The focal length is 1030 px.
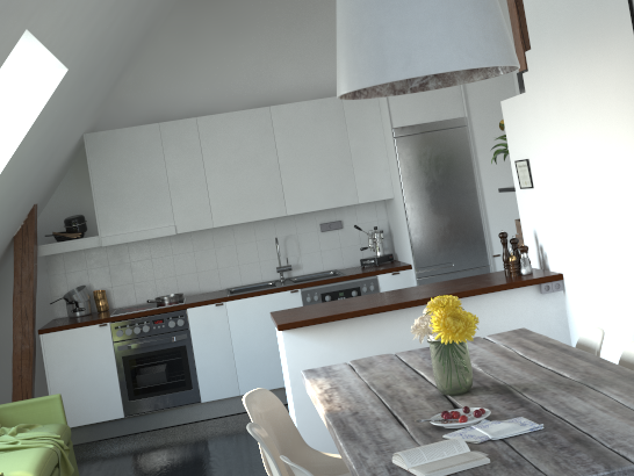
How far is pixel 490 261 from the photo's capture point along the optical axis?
27.2ft

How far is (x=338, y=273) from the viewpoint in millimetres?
8595

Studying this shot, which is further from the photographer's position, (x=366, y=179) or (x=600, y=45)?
(x=366, y=179)

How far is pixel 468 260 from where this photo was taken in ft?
27.1

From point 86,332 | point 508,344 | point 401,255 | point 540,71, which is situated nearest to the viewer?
point 508,344

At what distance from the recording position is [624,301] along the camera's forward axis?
5.11m

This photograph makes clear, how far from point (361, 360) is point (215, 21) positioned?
464 centimetres

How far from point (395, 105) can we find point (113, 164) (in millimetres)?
2303

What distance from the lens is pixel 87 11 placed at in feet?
18.9

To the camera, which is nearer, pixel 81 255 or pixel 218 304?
pixel 218 304

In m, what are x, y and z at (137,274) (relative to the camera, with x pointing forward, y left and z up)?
(8.77, 1.50, -0.30)

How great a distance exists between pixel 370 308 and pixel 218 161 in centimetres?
290

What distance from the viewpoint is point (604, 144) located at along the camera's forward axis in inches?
197

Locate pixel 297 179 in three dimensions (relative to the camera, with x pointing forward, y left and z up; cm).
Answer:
(841, 16, 48)

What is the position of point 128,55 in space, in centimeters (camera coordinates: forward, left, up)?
(800, 147, 143)

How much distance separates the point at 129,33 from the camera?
7461 mm

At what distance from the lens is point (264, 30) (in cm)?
882

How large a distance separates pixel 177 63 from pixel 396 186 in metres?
2.17

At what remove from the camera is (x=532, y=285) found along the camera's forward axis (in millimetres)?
5951

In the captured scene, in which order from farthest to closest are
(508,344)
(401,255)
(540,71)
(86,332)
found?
(401,255), (86,332), (540,71), (508,344)

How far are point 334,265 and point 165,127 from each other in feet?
6.20

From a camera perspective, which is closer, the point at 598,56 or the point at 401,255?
the point at 598,56

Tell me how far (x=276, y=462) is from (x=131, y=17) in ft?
13.6
